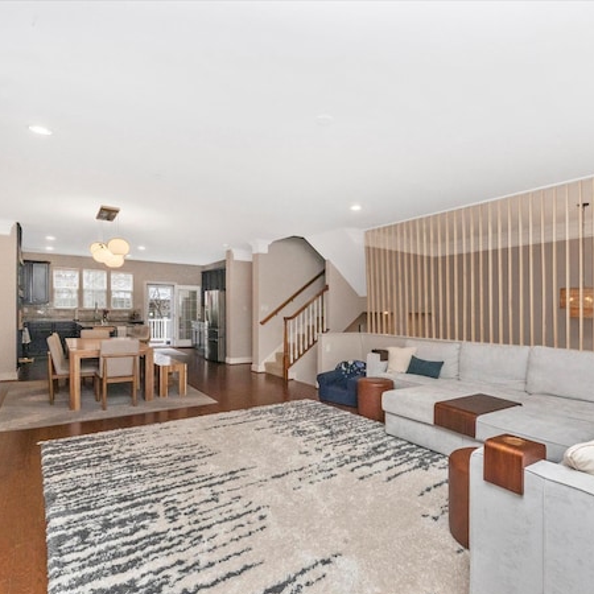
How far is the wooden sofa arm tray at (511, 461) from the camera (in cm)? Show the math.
Edge pixels: (482, 456), (546, 456)
Actual size: about 22.8 cm
Size in the image = 546 - 482 = 64 px
Focal length: about 400 px
Distance from the camera = focal length * actual size / size in the image = 400 * 22.8 / 64 = 142.5 cm
